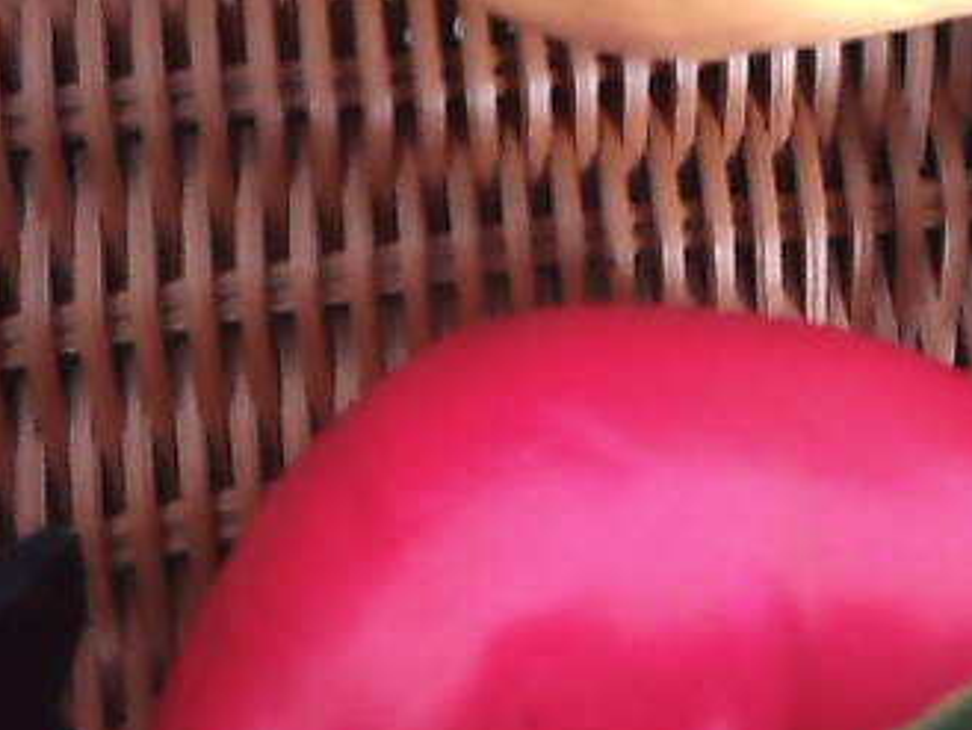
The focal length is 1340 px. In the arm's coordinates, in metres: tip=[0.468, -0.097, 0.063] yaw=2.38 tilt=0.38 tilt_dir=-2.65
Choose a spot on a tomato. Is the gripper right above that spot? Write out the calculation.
Tomato: pixel (680, 648)
Where the gripper would land: (593, 554)
Offset right in the picture: about -0.001 m
Offset up in the picture: about 0.006 m (measured parallel to the ground, though from here the point appears below the landing spot)
Picture right, in the arm's axes = (cos(yaw), sin(yaw)) = (cos(2.38), sin(2.38)) = (-0.724, 0.690)
Picture up, in the arm's axes = (-sin(yaw), cos(yaw)) = (-0.690, -0.724)
Move = offset right * picture right + offset up * picture up = -0.001 * (-0.724, 0.690) + 0.006 * (-0.690, -0.724) = (-0.003, -0.005) m
Target = tip + move = (0.468, -0.097) + (-0.003, -0.005) = (0.465, -0.102) m
Length of the move = sqrt((-0.003)^2 + (-0.005)^2) = 0.006 m
Lined up (within 0.02 m)? 0.006 < 0.02, so yes
